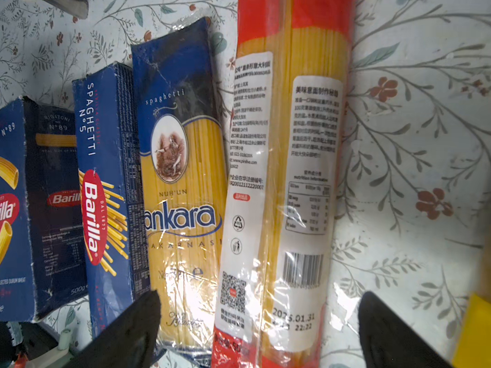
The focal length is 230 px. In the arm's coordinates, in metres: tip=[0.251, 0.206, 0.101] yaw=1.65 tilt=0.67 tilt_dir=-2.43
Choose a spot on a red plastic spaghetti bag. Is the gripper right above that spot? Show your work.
Red plastic spaghetti bag: pixel (284, 185)
Going straight down, the gripper lands at: (295, 262)
Gap right in the picture: about -0.007 m
Gap up in the picture: about 0.046 m
Picture right, in the arm's axes = (cos(yaw), sin(yaw)) = (cos(1.65), sin(1.65)) = (-0.079, 0.997)
Picture up, in the arm's axes = (-sin(yaw), cos(yaw)) = (-0.997, -0.079)
Move = gap right * picture right + gap up * picture up = -0.007 * (-0.079, 0.997) + 0.046 * (-0.997, -0.079) = (-0.045, -0.011) m
Goal = tip + move = (0.251, 0.206) + (-0.045, -0.011) = (0.206, 0.195) m
Distance to move = sqrt((-0.045)^2 + (-0.011)^2) = 0.046 m
Lined up (within 0.02 m)? 0.046 >= 0.02, so no
